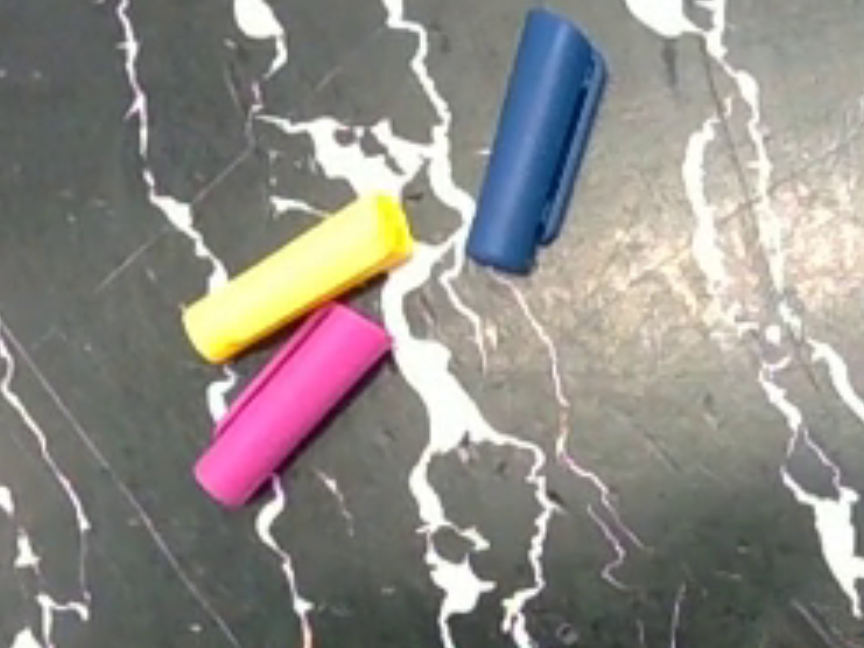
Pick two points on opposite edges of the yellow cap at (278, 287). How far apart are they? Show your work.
Actual span ≈ 4.2 cm
Edges: (189, 336), (404, 218)
Apparent span = √((404 − 189)² + (336 − 218)²) = 245 px
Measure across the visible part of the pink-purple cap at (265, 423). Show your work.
Actual span ≈ 4.0 cm
Edges: (204, 489), (362, 320)
Apparent span = √((362 − 204)² + (489 − 320)²) = 231 px
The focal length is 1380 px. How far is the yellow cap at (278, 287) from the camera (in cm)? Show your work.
Depth = focal length × actual span ÷ apparent span = 1380 × 4.2 ÷ 245 = 23.7 cm
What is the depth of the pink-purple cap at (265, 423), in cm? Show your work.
Depth = focal length × actual span ÷ apparent span = 1380 × 4.0 ÷ 231 = 23.9 cm
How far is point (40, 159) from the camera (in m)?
0.255
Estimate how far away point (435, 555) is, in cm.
24.3
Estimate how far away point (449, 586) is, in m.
0.242
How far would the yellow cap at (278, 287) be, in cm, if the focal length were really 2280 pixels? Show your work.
Depth = focal length × actual span ÷ apparent span = 2280 × 4.2 ÷ 245 = 39.1 cm
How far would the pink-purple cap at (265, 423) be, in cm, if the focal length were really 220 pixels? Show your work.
Depth = focal length × actual span ÷ apparent span = 220 × 4.0 ÷ 231 = 3.8 cm
